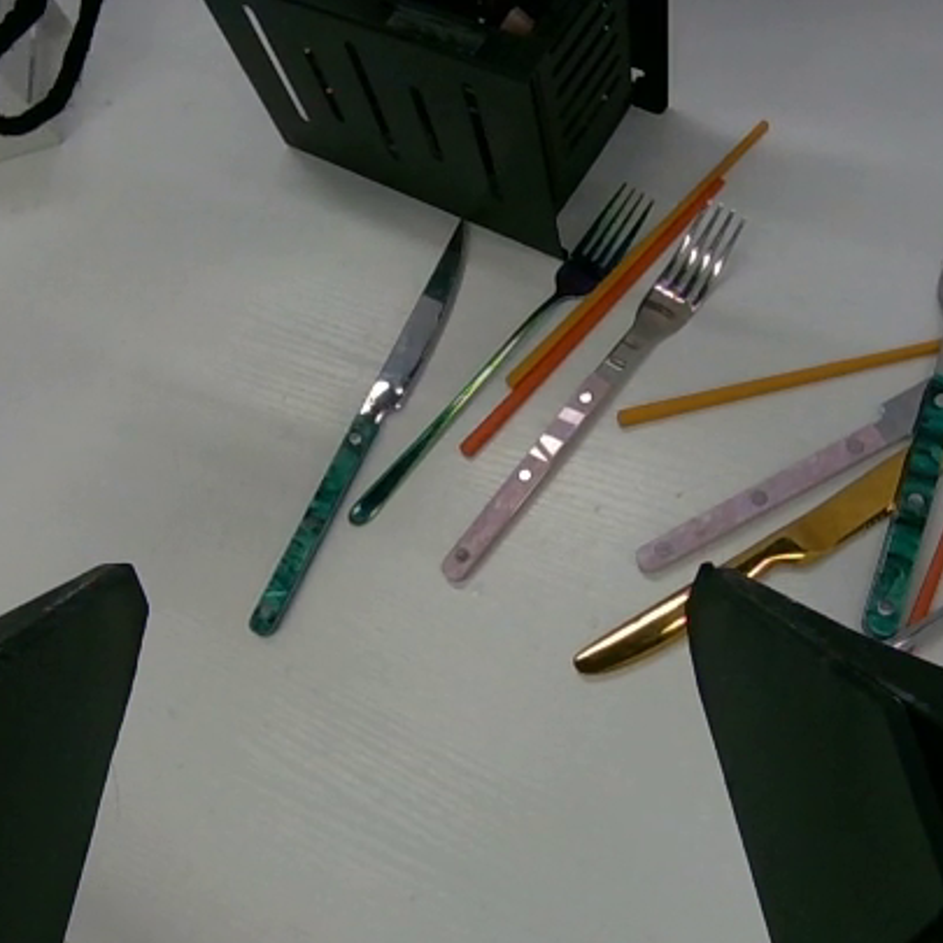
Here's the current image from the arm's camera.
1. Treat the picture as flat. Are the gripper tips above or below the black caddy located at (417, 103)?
The gripper tips appear below the black caddy located at (417, 103) in the picture.
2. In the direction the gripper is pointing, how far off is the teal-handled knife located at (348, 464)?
Along the gripper's pointing direction, the teal-handled knife located at (348, 464) lies ahead of the fingertips by 20.4 cm.
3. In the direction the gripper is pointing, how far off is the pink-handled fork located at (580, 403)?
Along the gripper's pointing direction, the pink-handled fork located at (580, 403) lies ahead of the fingertips by 21.2 cm.
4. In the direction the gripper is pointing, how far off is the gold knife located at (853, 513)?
Along the gripper's pointing direction, the gold knife located at (853, 513) lies ahead of the fingertips by 14.7 cm.
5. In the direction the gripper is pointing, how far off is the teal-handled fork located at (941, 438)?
Along the gripper's pointing direction, the teal-handled fork located at (941, 438) lies ahead of the fingertips by 16.6 cm.
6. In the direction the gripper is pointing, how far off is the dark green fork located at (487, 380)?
Along the gripper's pointing direction, the dark green fork located at (487, 380) lies ahead of the fingertips by 23.7 cm.
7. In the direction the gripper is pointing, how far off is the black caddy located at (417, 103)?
Along the gripper's pointing direction, the black caddy located at (417, 103) lies ahead of the fingertips by 30.3 cm.
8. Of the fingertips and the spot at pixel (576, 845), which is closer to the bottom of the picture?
The spot at pixel (576, 845) is nearer the bottom of the picture than the fingertips.
